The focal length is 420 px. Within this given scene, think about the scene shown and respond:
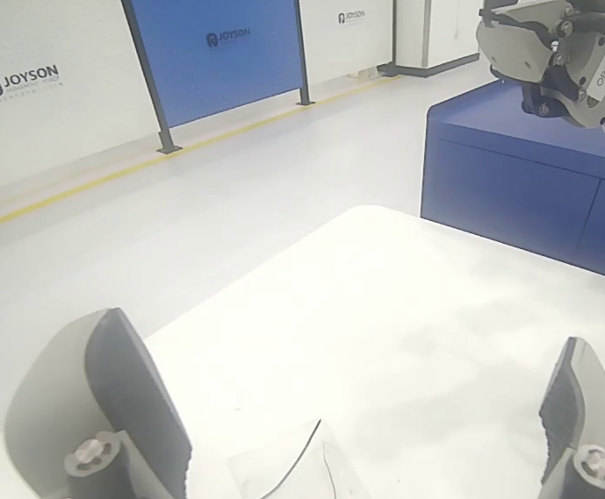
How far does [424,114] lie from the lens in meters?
3.588

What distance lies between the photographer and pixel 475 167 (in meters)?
0.724

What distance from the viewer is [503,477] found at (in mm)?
332

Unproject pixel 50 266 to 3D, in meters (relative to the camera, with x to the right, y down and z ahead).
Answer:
(-1.181, 0.084, 2.122)

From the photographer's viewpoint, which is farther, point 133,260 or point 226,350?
point 133,260

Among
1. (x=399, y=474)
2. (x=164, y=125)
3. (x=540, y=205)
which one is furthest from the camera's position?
(x=164, y=125)

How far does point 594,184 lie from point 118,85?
3065 millimetres

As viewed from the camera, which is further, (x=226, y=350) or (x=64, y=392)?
(x=226, y=350)

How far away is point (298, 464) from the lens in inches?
14.80

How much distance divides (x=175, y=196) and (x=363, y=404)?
2.417 meters

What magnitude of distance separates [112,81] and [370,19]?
8.711ft

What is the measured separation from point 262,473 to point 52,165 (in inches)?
118.84

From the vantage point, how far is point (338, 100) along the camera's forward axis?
4173 mm

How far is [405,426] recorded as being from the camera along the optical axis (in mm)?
395

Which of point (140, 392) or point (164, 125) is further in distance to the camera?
point (164, 125)

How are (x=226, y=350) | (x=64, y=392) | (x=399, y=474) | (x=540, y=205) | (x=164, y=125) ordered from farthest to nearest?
(x=164, y=125)
(x=540, y=205)
(x=226, y=350)
(x=399, y=474)
(x=64, y=392)

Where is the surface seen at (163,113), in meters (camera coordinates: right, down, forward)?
(-0.968, -0.945, 3.285)

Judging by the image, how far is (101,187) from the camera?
9.521 ft

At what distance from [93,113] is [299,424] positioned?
3.055 metres

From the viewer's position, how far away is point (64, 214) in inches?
102.68

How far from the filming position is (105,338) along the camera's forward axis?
0.333 ft

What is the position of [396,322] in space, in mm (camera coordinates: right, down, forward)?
(121, 93, 529)

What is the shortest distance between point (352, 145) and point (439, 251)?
2587 mm
